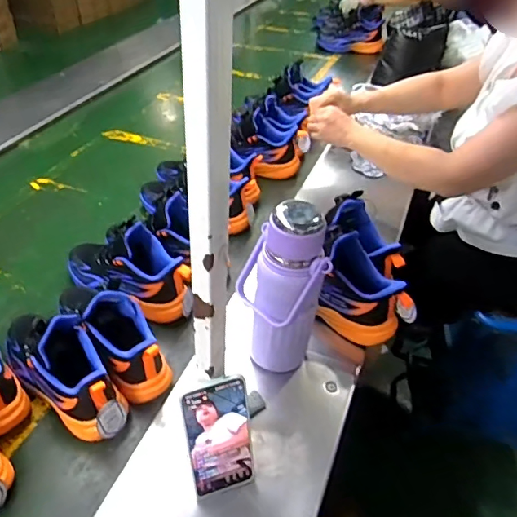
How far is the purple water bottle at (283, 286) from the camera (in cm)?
64.9
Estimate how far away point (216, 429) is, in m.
0.546
